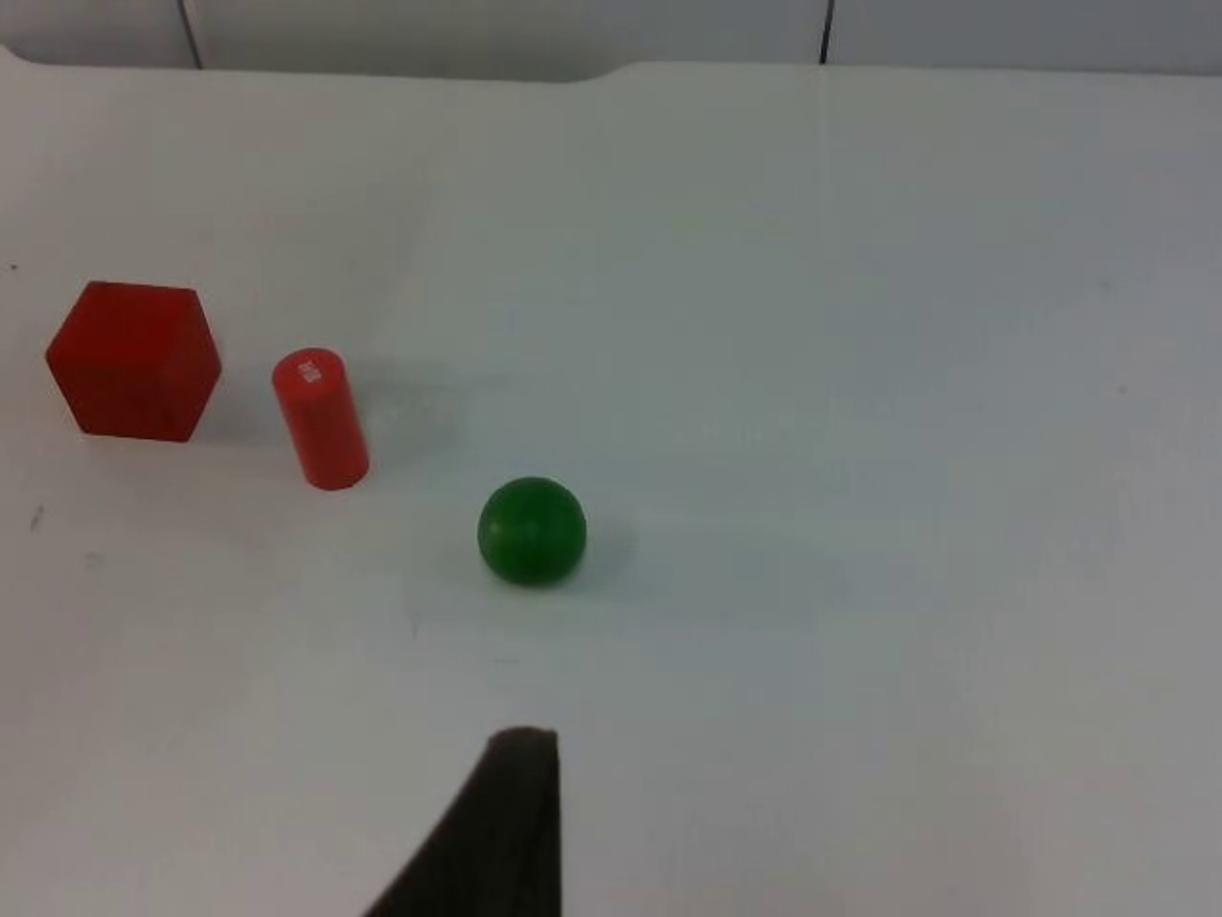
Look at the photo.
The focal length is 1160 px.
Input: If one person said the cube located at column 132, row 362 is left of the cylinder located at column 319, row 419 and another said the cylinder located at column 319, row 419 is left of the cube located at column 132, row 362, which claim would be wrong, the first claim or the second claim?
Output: the second claim
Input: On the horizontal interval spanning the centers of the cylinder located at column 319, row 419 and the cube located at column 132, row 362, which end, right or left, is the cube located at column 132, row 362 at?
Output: left
